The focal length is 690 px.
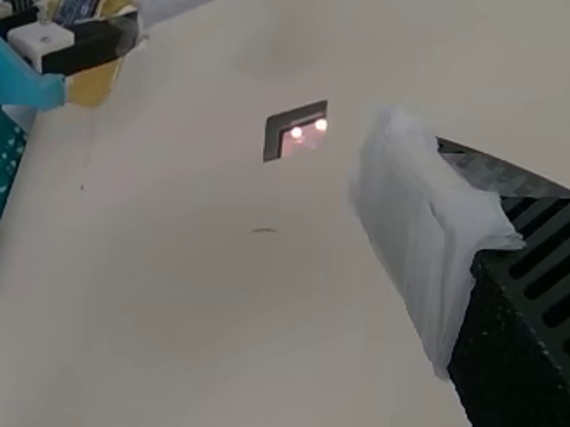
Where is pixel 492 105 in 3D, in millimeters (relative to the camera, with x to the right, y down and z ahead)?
(152, -81, 525)

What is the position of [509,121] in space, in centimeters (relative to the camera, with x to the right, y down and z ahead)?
(16.0, -6.7, 51.2)

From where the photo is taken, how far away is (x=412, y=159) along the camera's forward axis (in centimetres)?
10.4

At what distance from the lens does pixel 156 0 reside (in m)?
0.836

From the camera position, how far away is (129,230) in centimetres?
65.6

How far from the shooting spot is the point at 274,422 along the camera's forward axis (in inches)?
19.37

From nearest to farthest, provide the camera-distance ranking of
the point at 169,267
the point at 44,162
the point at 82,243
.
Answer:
the point at 169,267 → the point at 82,243 → the point at 44,162

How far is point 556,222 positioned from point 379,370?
39.6 centimetres

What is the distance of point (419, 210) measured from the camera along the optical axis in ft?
0.329

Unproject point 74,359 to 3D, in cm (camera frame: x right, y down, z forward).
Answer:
(-19.2, 13.3, 61.4)

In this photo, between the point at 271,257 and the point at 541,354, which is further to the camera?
the point at 271,257

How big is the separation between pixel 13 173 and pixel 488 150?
0.570 m

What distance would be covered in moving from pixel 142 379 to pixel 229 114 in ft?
0.855

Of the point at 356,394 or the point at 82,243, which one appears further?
the point at 82,243

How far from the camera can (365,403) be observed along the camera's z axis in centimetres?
46.7

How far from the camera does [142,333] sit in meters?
0.589

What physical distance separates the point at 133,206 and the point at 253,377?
0.236 m

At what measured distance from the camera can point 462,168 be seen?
10.3 centimetres

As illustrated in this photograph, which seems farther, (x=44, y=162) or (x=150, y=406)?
(x=44, y=162)

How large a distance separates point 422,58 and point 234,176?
0.625 feet

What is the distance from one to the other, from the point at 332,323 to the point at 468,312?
0.415 m

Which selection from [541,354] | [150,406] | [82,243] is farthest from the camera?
[82,243]

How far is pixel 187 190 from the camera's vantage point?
641 millimetres
